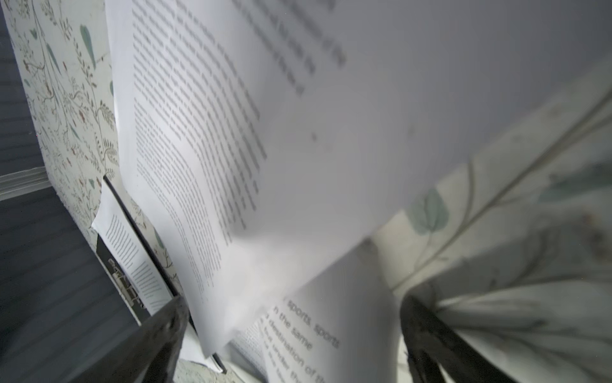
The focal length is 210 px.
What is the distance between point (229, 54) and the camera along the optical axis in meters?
0.10

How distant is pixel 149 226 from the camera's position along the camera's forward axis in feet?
0.86

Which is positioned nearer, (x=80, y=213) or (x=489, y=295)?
(x=489, y=295)

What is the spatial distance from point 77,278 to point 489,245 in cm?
96.8

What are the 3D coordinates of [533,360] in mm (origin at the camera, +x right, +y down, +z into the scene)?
(81, 55, 73)

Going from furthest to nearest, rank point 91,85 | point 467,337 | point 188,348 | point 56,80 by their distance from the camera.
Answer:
1. point 188,348
2. point 56,80
3. point 91,85
4. point 467,337

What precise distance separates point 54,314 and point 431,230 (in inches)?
37.54

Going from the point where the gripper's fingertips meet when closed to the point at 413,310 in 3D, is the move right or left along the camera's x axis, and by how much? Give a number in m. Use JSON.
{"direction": "right", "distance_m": 0.049}

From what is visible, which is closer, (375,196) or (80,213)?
(375,196)

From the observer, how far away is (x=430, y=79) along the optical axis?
6.2 cm

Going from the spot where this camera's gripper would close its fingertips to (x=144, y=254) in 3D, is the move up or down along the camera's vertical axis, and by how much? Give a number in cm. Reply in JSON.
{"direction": "down", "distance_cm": 4.1}

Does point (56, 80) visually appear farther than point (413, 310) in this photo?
Yes

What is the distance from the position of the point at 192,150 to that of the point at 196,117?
2.4 cm

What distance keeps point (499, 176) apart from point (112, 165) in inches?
13.62

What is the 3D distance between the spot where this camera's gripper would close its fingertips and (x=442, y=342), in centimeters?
5.5

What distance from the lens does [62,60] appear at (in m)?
0.23

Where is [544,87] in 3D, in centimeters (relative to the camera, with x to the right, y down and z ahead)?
(5.9, -2.2, 5.1)

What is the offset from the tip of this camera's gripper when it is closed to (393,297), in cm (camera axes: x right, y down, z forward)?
(4.5, -0.4, 0.2)

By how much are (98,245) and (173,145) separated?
1.960 ft

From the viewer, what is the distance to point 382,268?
9.5cm

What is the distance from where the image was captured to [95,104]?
0.720 ft

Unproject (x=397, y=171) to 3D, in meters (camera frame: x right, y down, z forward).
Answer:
(0.036, -0.005, 0.076)

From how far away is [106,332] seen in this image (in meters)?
0.66

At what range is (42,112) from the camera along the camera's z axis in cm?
37.2

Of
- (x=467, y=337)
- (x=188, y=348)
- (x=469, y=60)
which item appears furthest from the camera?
(x=188, y=348)

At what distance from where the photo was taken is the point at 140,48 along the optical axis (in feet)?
0.46

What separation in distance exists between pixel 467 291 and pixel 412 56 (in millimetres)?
78
